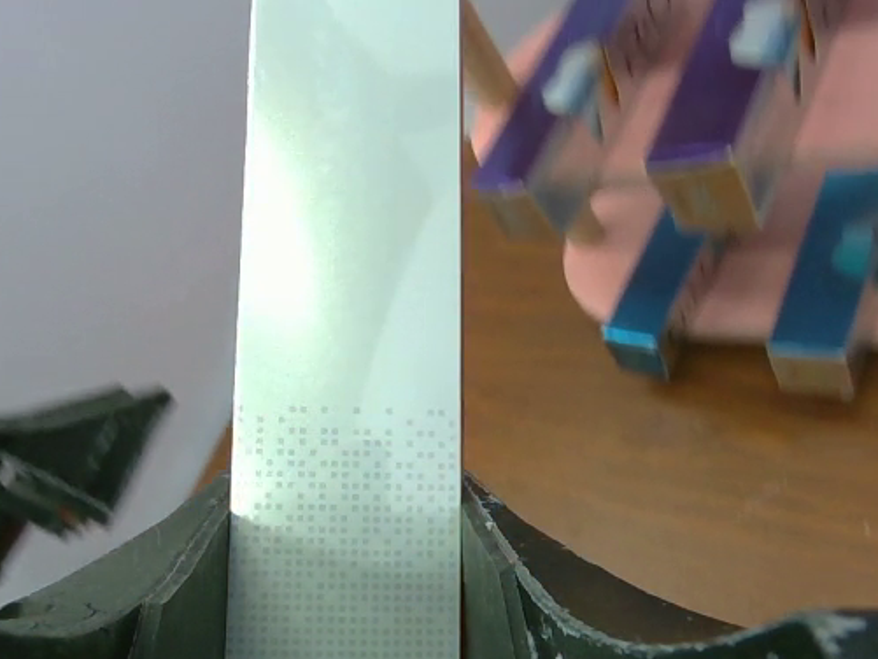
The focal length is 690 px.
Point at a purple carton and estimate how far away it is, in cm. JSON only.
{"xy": [721, 149], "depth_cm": 29.3}
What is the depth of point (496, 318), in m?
0.658
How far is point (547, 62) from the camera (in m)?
0.398
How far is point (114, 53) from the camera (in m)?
0.719
